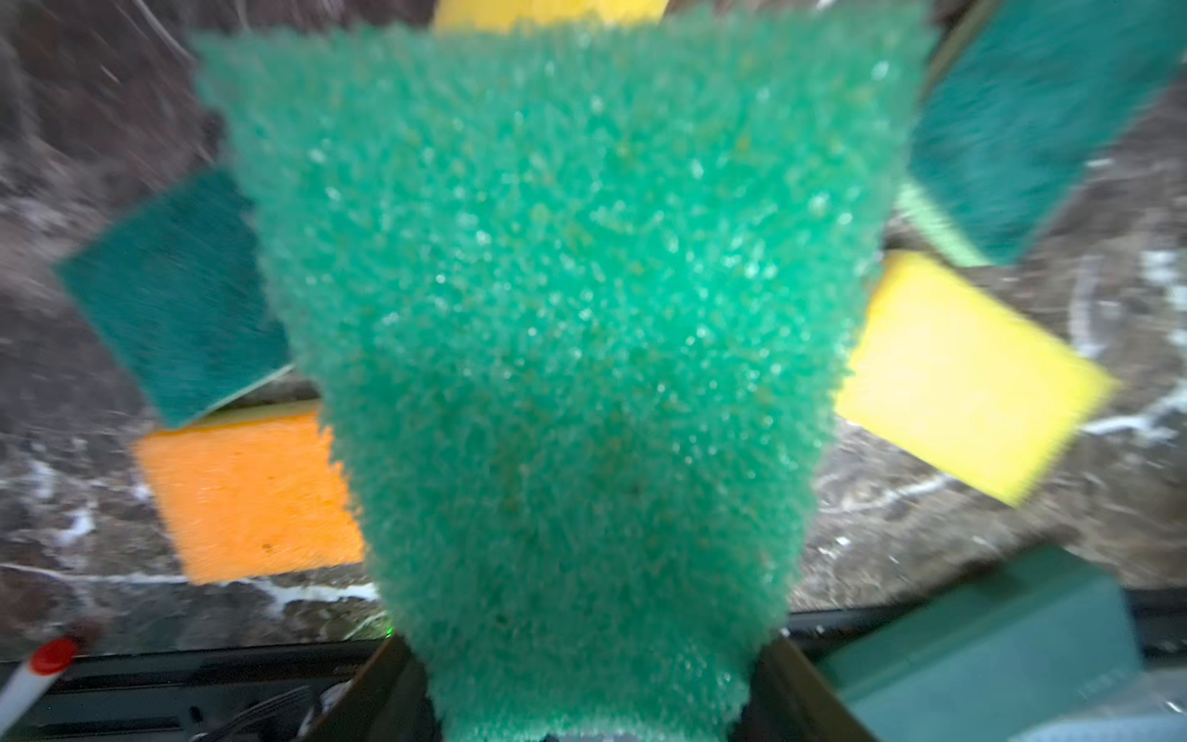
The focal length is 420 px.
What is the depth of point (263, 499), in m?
0.181
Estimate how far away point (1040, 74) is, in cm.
15.3
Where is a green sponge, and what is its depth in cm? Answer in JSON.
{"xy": [162, 284], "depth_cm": 15.7}
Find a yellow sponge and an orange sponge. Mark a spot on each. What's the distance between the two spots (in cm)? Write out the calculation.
Yellow sponge: pixel (966, 384), depth: about 18.5 cm
Orange sponge: pixel (249, 488), depth: about 17.9 cm
Gap across the image: about 31.7 cm
Depth gap = 18.5 - 17.9 = 0.6 cm
Distance = sqrt(gap across the image^2 + depth gap^2) = sqrt(31.7^2 + 0.6^2) = 31.7 cm
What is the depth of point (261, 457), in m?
0.175
